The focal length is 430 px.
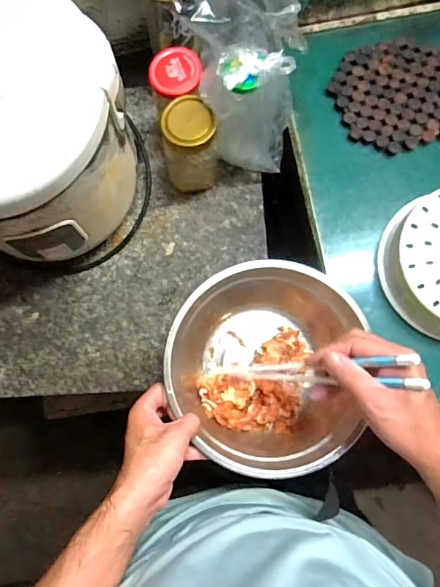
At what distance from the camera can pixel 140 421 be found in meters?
0.415

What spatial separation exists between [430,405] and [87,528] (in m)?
0.306

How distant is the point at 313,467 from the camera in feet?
1.472

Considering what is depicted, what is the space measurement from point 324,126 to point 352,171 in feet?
0.270

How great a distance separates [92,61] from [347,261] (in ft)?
1.304

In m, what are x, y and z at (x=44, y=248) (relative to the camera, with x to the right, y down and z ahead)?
(-0.224, -0.056, 0.528)

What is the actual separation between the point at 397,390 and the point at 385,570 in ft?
0.519

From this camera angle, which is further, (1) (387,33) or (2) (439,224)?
(1) (387,33)

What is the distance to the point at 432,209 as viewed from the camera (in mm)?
579

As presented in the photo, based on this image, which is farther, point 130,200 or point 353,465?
point 353,465

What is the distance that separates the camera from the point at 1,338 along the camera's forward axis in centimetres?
59.5

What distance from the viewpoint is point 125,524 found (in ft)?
1.179

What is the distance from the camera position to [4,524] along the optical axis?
1.345 m

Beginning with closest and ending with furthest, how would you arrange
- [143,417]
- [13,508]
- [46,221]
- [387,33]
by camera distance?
1. [143,417]
2. [46,221]
3. [387,33]
4. [13,508]

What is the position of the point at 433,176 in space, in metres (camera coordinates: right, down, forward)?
(0.295, -0.161, 0.644)

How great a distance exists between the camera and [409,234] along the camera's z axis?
0.573 metres

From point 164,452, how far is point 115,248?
1.095 ft

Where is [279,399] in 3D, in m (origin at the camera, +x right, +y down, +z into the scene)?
(0.068, 0.128, 0.510)

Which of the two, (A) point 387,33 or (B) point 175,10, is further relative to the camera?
(A) point 387,33

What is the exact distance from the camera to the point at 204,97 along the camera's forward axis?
1.734 feet

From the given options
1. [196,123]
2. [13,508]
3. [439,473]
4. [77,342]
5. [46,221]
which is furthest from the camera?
[13,508]

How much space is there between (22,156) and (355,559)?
1.578ft

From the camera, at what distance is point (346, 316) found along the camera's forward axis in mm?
493
